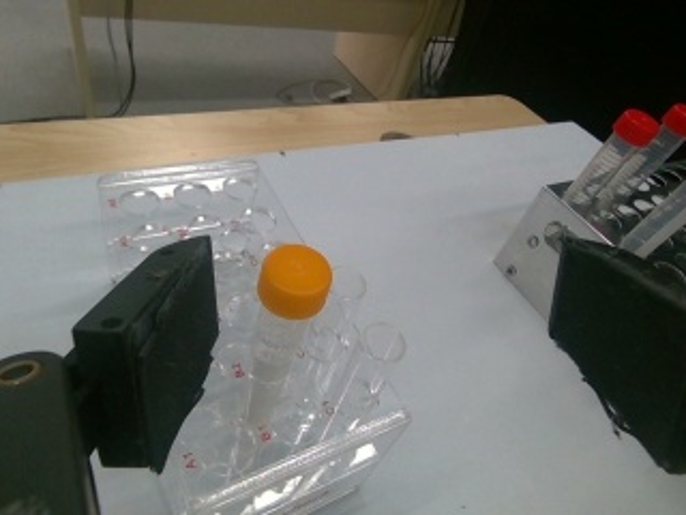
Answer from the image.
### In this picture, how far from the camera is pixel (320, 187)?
0.366 m

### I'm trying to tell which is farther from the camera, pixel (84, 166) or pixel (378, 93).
pixel (378, 93)

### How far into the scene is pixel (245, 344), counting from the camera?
0.173 m

